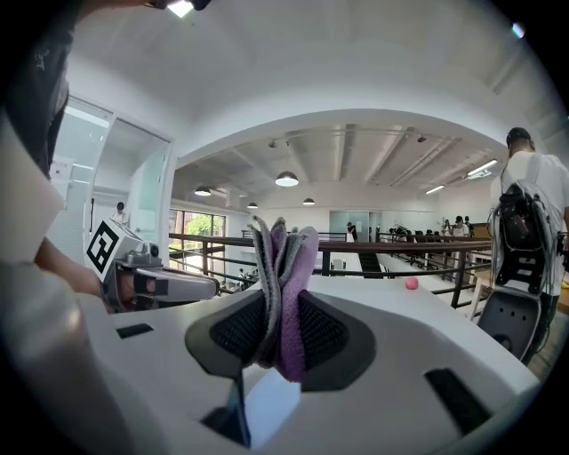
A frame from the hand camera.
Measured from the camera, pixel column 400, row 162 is 3.604m away.
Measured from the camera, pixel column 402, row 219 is 4.928m away.
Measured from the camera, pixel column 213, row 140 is 1.422m away.
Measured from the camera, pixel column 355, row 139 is 3.258m away.
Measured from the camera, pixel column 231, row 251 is 6.408m away.
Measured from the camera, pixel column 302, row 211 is 6.491m away.
